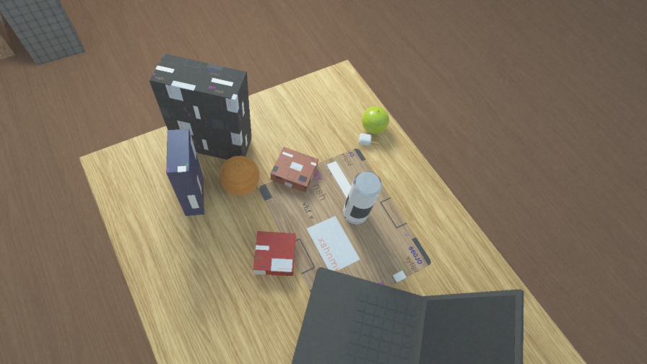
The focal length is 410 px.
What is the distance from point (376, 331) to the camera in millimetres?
738

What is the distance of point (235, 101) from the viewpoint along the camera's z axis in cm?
71.0

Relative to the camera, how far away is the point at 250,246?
80.2 centimetres

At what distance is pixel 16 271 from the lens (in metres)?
1.52

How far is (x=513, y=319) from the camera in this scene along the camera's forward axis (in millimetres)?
620

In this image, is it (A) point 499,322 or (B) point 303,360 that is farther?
(B) point 303,360

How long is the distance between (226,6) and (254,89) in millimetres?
627

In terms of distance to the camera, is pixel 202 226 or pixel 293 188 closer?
pixel 202 226

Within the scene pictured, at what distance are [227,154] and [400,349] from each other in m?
0.51

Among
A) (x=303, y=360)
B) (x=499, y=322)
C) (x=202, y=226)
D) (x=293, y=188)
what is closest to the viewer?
(x=499, y=322)

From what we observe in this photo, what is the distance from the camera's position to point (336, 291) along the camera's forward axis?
76.6cm

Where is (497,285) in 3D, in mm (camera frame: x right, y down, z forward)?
(345, 206, 819)

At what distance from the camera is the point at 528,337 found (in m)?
0.78

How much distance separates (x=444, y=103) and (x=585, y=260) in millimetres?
970

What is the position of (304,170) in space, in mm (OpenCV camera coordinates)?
(-40, -25, 866)

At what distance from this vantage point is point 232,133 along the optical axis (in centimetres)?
79.6

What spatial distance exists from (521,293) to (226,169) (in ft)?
1.82

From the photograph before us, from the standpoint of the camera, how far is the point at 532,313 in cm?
79.9

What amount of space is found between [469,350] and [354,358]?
0.631 feet

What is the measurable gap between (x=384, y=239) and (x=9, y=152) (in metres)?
1.73

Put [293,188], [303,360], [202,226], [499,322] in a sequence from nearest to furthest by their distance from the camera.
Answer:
[499,322], [303,360], [202,226], [293,188]

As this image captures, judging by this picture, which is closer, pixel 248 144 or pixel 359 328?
pixel 359 328

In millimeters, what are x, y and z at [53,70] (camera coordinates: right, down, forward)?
(-1291, -534, 1974)
